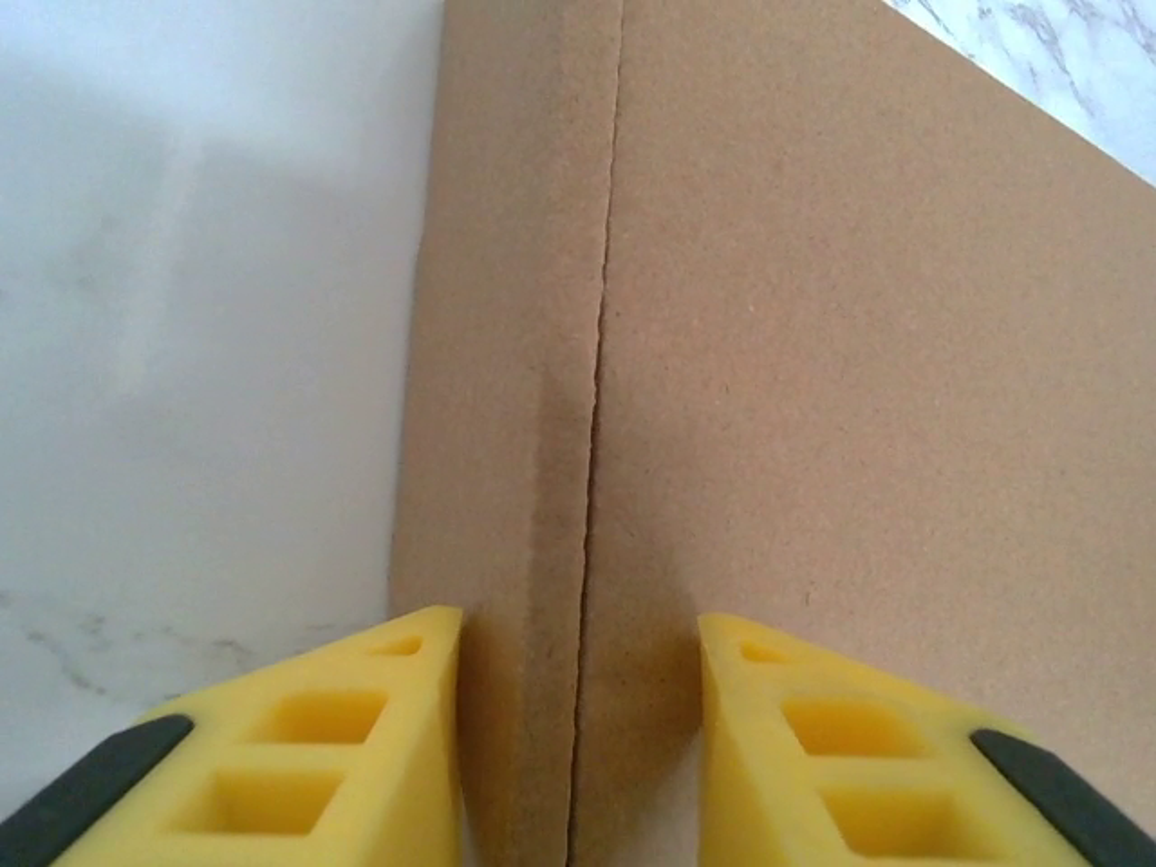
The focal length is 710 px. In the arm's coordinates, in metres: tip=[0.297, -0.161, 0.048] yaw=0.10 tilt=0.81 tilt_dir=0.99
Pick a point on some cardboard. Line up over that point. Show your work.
Cardboard: pixel (849, 414)
Where the gripper would land: (582, 650)
Error right in the image ≈ 0.049 m
Error up in the image ≈ 0.035 m
Image right, in the arm's axes = (cos(yaw), sin(yaw)) = (cos(0.10), sin(0.10)) = (0.995, 0.100)
Image up, in the arm's axes = (-sin(yaw), cos(yaw)) = (-0.100, 0.995)
Move = error right × image right + error up × image up = 0.049 × (0.995, 0.100) + 0.035 × (-0.100, 0.995) = (0.045, 0.040) m
Goal = tip + move = (0.297, -0.161) + (0.045, 0.040) = (0.342, -0.121) m
Length of the move = √(0.045² + 0.040²) = 0.060 m
Already lined up (within 0.02 m)? 0.060 ≥ 0.02, so no
